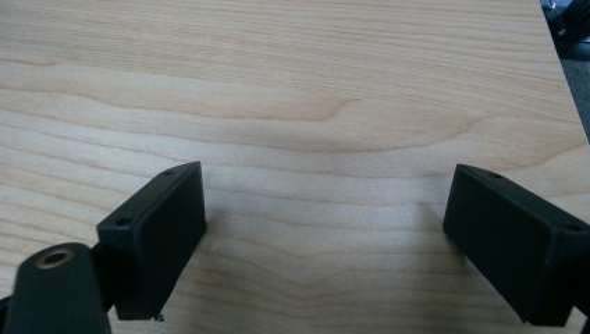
Of pixel (167, 22) and pixel (16, 215), the camera is closer to pixel (16, 215).
Of pixel (39, 80) and pixel (489, 305), nearest the camera position is pixel (489, 305).
The distance between the lens and pixel (25, 86) is 5.3 inches.
The nearer to the camera, of pixel (137, 145) and pixel (272, 32), is pixel (137, 145).
